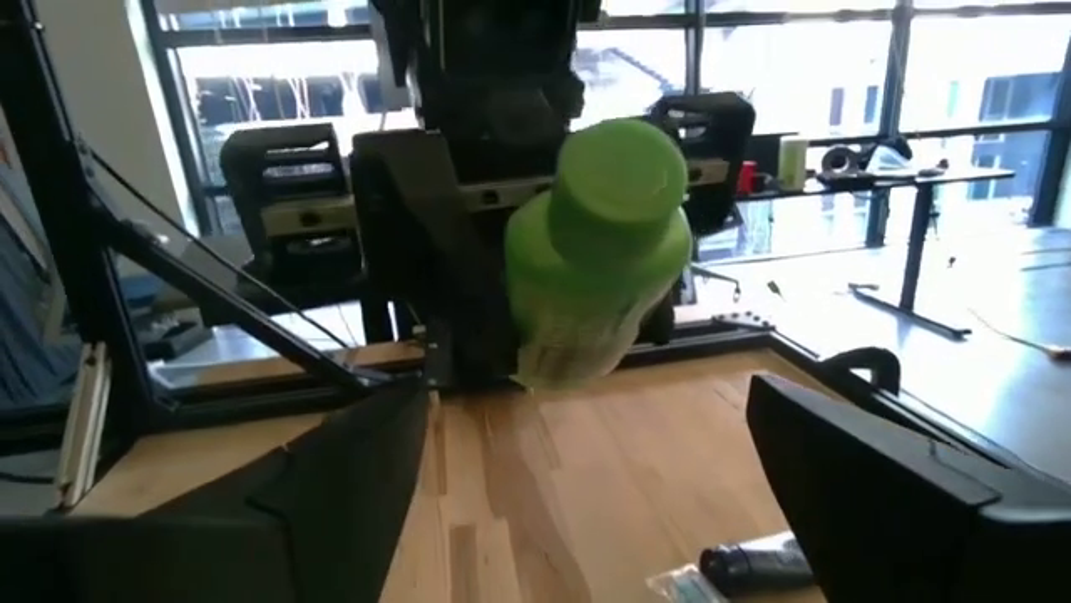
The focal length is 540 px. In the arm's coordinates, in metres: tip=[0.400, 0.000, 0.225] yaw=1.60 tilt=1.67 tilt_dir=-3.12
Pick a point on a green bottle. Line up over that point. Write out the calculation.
Green bottle: at (596, 235)
Going straight down, the gripper lands at: (599, 391)
Offset right in the image ≈ 0.001 m
Offset up in the image ≈ -0.008 m (measured in the arm's xy plane; from this camera angle, the point appears above the landing spot)
Image right, in the arm's axes = (cos(yaw), sin(yaw)) = (cos(1.60), sin(1.60)) = (-0.029, 1.000)
Image up, in the arm's axes = (-sin(yaw), cos(yaw)) = (-1.000, -0.029)
Move = offset right · image right + offset up · image up = 0.001 · (-0.029, 1.000) + (-0.008) · (-1.000, -0.029) = (0.008, 0.001) m
Goal = tip + move = (0.400, 0.000) + (0.008, 0.001) = (0.408, 0.001) m
Length of the move = √(0.008² + 0.001²) = 0.008 m
Lined up to begin with (within 0.02 m)? 0.008 < 0.02, so yes
